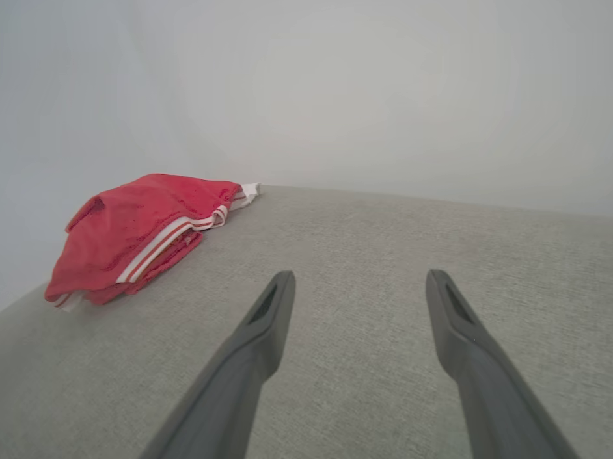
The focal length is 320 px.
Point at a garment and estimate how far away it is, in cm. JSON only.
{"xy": [135, 227], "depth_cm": 32.9}
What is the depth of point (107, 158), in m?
0.819
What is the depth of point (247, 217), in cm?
43.5
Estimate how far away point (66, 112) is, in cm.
72.8
